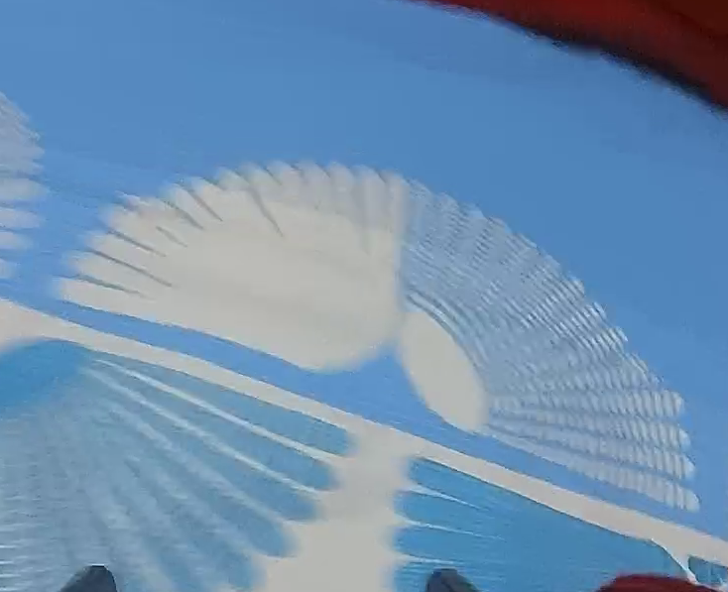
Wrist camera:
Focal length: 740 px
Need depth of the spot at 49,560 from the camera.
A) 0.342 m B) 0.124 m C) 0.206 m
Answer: C) 0.206 m
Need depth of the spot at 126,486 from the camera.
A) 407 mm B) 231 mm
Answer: B) 231 mm
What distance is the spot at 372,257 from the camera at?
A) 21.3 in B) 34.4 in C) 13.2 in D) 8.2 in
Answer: C) 13.2 in
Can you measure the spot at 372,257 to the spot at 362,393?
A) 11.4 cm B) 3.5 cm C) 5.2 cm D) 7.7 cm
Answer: D) 7.7 cm
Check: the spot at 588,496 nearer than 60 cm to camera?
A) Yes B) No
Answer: A) Yes
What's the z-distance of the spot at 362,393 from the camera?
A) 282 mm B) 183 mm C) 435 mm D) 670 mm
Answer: A) 282 mm
